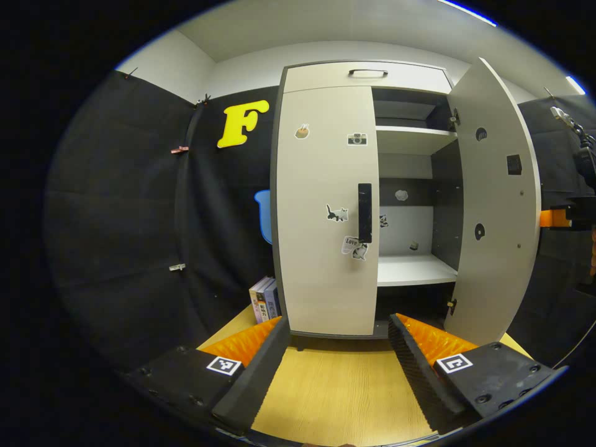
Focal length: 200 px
> Could you estimate how far pixel (x=228, y=100) is from the camera? Reply in plain English.
93.5 cm, roughly.
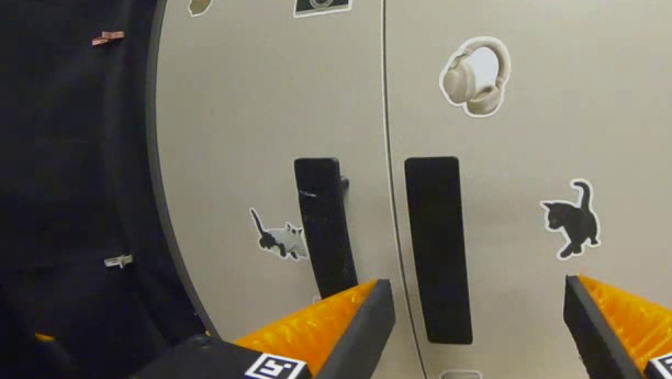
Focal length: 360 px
> Could you estimate how far pixel (x=426, y=122) is from the camera? Reply in plain English.
20.8 cm, roughly.
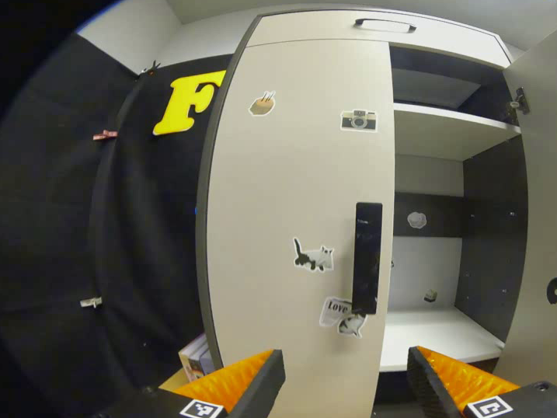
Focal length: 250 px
> Could you estimate how far the small box at (x=194, y=350) is from the camera? Reply in plain English.
49.4 cm, roughly.
